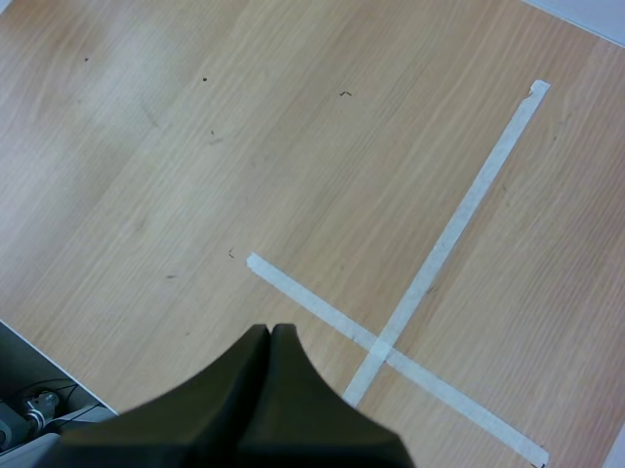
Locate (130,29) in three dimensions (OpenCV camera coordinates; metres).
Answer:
(-0.165, -0.184, 0.331)

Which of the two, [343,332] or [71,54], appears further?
[71,54]

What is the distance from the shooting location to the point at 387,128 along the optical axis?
0.300 metres

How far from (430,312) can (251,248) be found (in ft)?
0.460

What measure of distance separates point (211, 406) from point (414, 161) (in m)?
0.262

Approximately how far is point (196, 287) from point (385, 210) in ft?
0.506

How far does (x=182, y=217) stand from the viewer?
0.975 ft

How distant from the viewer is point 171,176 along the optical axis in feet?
0.997

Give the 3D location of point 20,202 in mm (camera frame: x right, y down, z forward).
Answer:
(-244, -29, 308)

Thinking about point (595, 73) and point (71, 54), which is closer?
point (595, 73)

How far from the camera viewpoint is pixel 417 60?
30.8cm

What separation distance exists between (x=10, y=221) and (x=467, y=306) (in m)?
0.365

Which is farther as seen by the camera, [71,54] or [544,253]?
[71,54]

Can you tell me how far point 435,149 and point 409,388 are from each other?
0.588 feet

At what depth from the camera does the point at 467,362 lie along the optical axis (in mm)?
265

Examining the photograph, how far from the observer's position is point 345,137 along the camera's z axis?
30.1 centimetres

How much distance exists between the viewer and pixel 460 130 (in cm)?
29.6

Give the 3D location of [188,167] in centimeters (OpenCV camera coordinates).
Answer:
(-10.3, -5.7, 30.4)

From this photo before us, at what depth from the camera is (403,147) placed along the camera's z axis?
11.65 inches

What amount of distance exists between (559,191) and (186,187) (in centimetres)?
28.7

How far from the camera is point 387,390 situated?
0.868ft
